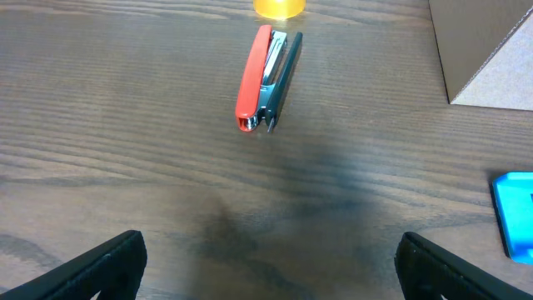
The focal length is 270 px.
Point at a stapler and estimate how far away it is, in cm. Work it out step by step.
Pixel: (261, 94)
Edge pixels: (244, 72), (287, 86)
Size in pixels = √((287 − 244)² + (86 − 72)²) = 45 px
Physical size ≈ 3.7 cm
Distance from the camera = focal length × physical size ÷ size in pixels = 270 × 3.7 ÷ 45 = 22.2 cm
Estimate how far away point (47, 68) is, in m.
0.254
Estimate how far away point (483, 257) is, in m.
0.160
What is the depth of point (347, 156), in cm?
19.6
